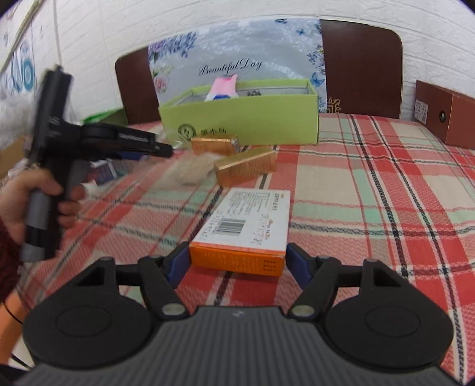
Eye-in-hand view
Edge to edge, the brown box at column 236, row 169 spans 0.037 metres.
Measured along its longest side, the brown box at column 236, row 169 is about 0.082 metres.
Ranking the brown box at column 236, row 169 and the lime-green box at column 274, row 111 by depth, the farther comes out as the lime-green box.
